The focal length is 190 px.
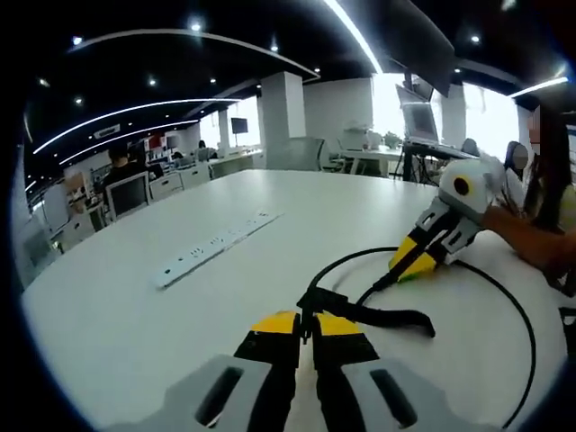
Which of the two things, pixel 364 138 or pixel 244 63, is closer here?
pixel 364 138

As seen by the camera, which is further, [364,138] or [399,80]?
[399,80]

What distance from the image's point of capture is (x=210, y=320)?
161 millimetres

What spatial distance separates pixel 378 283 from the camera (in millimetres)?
189

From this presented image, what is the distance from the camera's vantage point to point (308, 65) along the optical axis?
3.075m

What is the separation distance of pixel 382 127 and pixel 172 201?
4412 mm

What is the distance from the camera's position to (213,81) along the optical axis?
10.267 ft

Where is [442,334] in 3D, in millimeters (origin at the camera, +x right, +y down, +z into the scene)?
(132, 105, 119)

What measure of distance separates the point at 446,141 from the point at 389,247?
453.3 centimetres

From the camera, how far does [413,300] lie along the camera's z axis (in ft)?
0.548

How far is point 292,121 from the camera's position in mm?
3650

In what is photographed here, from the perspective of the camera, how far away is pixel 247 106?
4.723 meters

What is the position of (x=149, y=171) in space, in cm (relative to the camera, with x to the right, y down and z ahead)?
(-166.6, -55.7, 152.5)

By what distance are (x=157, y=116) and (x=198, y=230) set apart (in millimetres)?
6631

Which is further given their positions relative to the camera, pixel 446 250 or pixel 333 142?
pixel 333 142

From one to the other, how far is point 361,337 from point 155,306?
23.7cm

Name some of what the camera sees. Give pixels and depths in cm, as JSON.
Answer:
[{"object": "flat white power strip", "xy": [216, 245], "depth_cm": 29.4}]

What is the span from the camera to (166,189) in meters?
1.626
